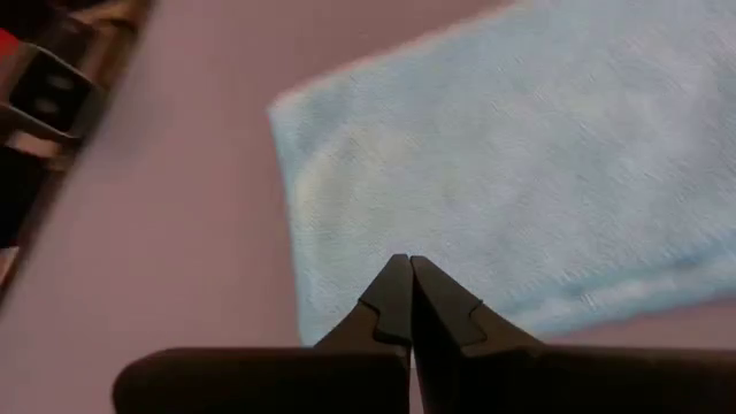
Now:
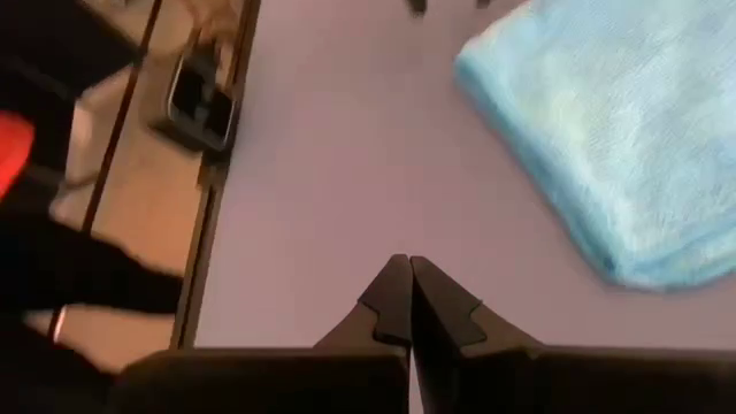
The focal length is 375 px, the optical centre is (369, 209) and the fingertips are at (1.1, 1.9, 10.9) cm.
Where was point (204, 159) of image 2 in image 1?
[56, 142]
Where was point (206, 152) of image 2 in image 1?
[55, 138]
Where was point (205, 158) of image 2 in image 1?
[57, 141]
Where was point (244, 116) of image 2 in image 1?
[107, 114]
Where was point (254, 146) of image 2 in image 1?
[105, 150]
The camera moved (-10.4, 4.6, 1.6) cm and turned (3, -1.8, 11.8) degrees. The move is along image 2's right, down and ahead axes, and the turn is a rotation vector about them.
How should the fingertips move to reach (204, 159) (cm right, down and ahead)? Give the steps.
Same point in image 1: (56, 142)
Lens distortion: small
With the camera's turn undone = (56, 142) rotated by (-3, 1.8, -11.8) degrees = (72, 226)
Shift in x = 72 − 204 = -132 px
Pixels from centre = 72 − 369 = -297 px
Depth = (focal length × move right − pixels from centre × move ahead) / shift = (375 × (-10.4) − (-297) × 1.6) / (-132) = (-3900 − (-475.2)) / (-132) = -3424.8 / (-132) = 25.9 cm
Right of the camera = (x − centre x) × depth / focal length = (204 − 369) × 25.9 / 375 = -11.4 cm
Down from the camera = (y − centre y) × depth / focal length = (159 − 209) × 25.9 / 375 = -3.5 cm
From the fingertips = (right, down, depth) − fingertips = (-11.4, -3.5, 25.9) − (1.1, 1.9, 10.9) = (-12.5, -5.4, 15.0) cm
Would the fingertips close on that exact spot? no
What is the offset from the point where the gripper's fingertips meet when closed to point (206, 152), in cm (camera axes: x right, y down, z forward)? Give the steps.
Same point in image 1: (55, 138)
Lens distortion: small
With the camera's turn undone = (55, 138) rotated by (-3, 1.8, -11.8) degrees = (70, 222)
Shift in x = 70 − 206 = -136 px
Pixels from centre = 70 − 369 = -299 px
Depth = (focal length × move right − pixels from centre × move ahead) / shift = (375 × (-10.4) − (-299) × 1.6) / (-136) = (-3900 − (-478.4)) / (-136) = -3421.6 / (-136) = 25.2 cm
Right of the camera = (x − centre x) × depth / focal length = (206 − 369) × 25.2 / 375 = -11.0 cm
Down from the camera = (y − centre y) × depth / focal length = (152 − 209) × 25.2 / 375 = -3.8 cm
From the fingertips = (right, down, depth) − fingertips = (-11.0, -3.8, 25.2) − (1.1, 1.9, 10.9) = (-12.1, -5.7, 14.3) cm
Would the fingertips close on that exact spot? no
